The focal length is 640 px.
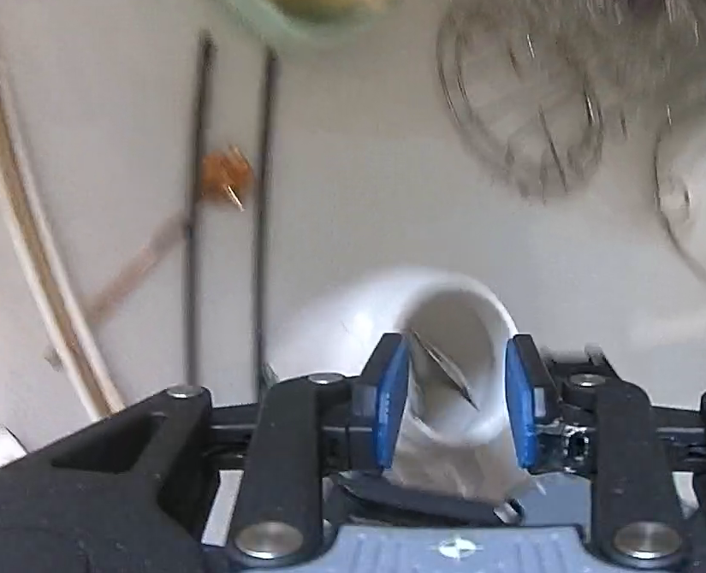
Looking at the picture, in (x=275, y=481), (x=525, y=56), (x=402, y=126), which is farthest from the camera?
(x=525, y=56)

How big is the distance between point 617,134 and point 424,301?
36.7 cm

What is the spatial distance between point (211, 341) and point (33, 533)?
11.15 inches

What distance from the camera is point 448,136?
0.45 m

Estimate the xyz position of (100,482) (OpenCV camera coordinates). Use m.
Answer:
(-0.032, 0.025, 0.074)

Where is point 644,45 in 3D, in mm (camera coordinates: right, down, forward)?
(225, -186, 438)

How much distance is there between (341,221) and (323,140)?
0.05 m

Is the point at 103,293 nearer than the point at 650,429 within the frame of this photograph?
No

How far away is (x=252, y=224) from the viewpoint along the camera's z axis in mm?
367

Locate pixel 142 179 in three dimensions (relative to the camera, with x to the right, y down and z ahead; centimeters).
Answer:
(-11.8, -5.6, 33.9)

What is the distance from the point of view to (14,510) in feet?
0.22

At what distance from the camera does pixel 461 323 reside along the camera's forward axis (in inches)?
11.47

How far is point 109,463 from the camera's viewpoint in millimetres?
87

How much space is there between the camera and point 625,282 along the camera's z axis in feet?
1.67

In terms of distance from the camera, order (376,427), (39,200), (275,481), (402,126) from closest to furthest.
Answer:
1. (275,481)
2. (376,427)
3. (39,200)
4. (402,126)

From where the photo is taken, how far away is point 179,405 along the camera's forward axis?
0.322 feet

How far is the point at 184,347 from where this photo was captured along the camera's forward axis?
33.6 centimetres

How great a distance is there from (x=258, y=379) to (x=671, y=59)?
0.40 meters

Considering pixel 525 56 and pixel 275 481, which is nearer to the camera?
pixel 275 481

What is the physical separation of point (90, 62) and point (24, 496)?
1.062 ft

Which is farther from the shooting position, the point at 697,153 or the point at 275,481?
the point at 697,153

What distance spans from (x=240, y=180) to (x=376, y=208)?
0.10 metres

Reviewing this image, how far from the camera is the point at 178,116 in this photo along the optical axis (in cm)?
35.5
